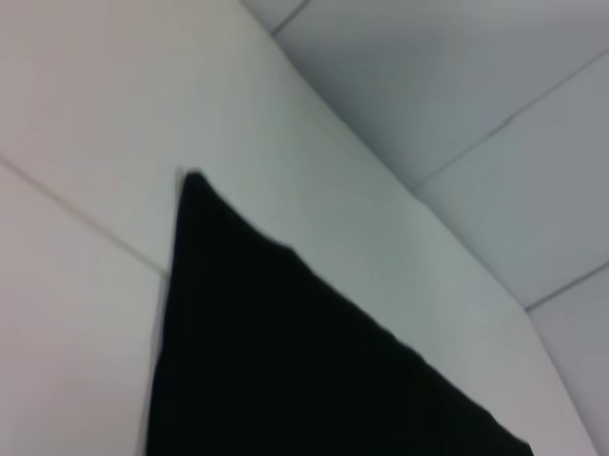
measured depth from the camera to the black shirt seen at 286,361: 0.375 meters
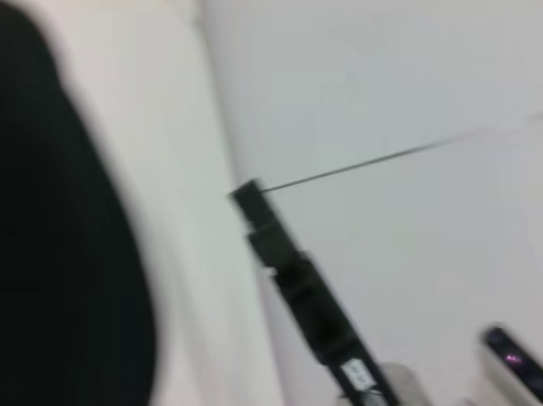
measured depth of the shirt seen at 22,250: 0.276 meters
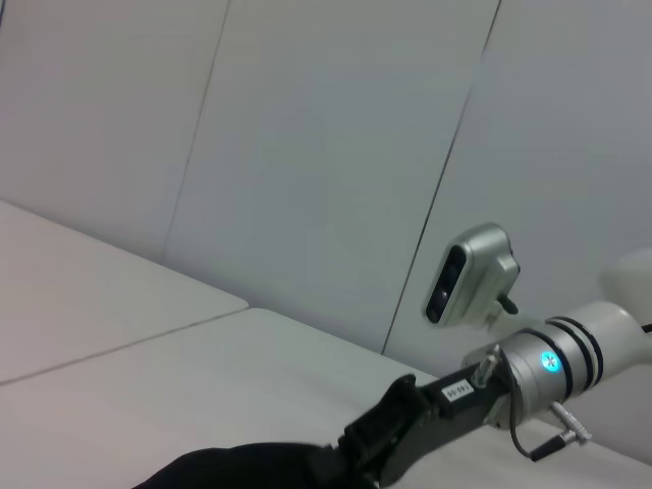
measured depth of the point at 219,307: 0.820 meters
